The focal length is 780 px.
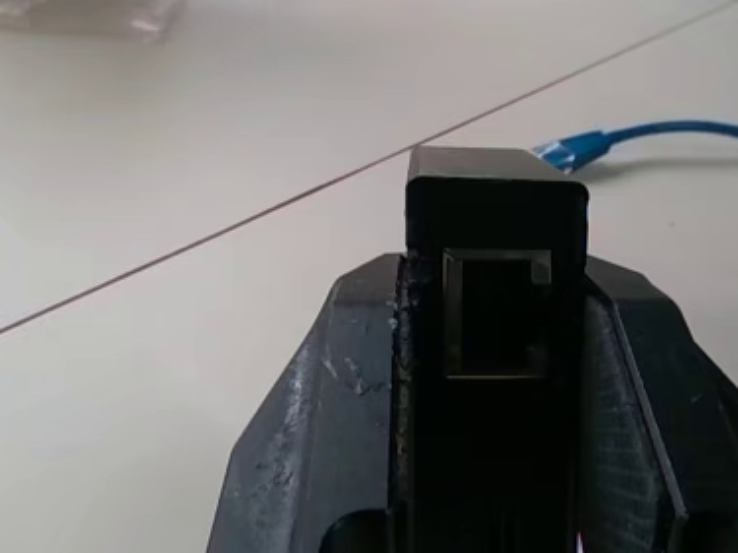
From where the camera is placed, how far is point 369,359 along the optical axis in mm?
72

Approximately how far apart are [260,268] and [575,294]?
150 mm

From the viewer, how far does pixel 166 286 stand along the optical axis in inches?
8.36

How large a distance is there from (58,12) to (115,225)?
0.175m

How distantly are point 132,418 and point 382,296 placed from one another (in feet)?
0.364

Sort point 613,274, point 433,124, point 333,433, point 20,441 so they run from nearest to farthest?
point 333,433 → point 613,274 → point 20,441 → point 433,124

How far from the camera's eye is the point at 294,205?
0.249 metres

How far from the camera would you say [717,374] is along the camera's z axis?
0.228 ft

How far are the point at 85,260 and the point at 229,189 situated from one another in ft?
0.177

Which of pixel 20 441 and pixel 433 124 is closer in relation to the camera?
pixel 20 441

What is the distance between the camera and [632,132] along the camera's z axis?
1.013ft

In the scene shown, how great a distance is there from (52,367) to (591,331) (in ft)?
0.473

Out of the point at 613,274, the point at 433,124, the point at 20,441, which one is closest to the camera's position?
the point at 613,274

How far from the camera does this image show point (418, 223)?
83mm

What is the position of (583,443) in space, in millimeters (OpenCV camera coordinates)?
(22, 17, 80)

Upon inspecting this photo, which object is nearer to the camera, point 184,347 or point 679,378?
point 679,378

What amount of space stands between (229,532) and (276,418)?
1.1 centimetres

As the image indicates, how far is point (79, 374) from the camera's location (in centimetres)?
18.4

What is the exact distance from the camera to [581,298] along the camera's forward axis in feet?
0.269

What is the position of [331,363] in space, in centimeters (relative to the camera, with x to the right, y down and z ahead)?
(-0.3, 0.8, 7.1)

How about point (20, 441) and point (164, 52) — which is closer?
point (20, 441)

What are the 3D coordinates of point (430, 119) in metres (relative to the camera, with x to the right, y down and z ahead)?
(0.025, -0.064, 0.311)

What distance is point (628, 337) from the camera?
0.236 feet
